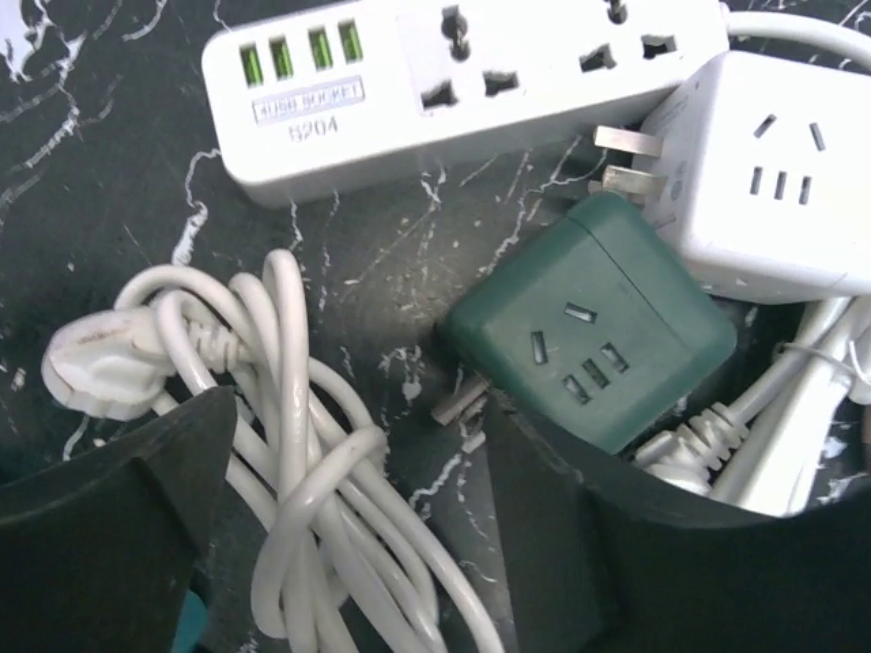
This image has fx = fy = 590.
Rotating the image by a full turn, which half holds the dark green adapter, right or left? right
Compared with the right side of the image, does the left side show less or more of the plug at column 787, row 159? less
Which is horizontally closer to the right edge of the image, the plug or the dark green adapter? the plug
